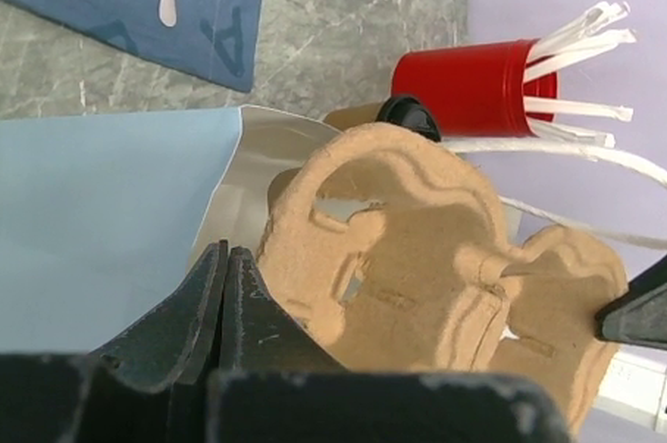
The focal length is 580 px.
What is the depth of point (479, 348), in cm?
21.8
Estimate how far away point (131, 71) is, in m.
0.44
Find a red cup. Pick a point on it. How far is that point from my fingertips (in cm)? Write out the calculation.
Where the fingertips would meet: at (230, 257), depth ~ 14.9 cm
Red cup: at (472, 88), depth ~ 62.1 cm
Forward = object depth - fingertip depth = 62.1 - 14.9 = 47.2 cm
Right of the fingertips ~ 24.3 cm
Down from the fingertips ~ -12.6 cm
Total distance = sqrt(forward**2 + right**2 + down**2) = sqrt(47.2**2 + 24.3**2 + (-12.6)**2) = 54.6 cm
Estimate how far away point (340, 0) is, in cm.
60.5
